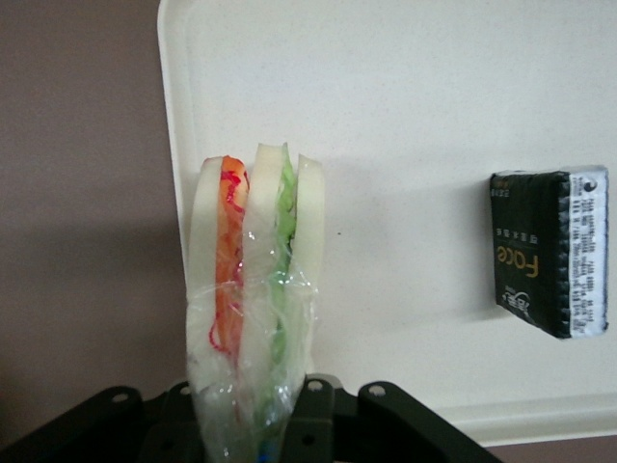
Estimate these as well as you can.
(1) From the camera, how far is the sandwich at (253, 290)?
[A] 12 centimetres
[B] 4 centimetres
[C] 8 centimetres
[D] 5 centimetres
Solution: A
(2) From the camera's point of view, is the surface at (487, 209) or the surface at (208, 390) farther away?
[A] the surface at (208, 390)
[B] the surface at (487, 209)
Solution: B
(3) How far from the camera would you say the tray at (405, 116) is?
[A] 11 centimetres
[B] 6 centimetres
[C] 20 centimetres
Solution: C
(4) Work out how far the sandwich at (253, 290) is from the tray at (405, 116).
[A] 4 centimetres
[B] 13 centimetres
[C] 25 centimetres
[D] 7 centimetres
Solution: B
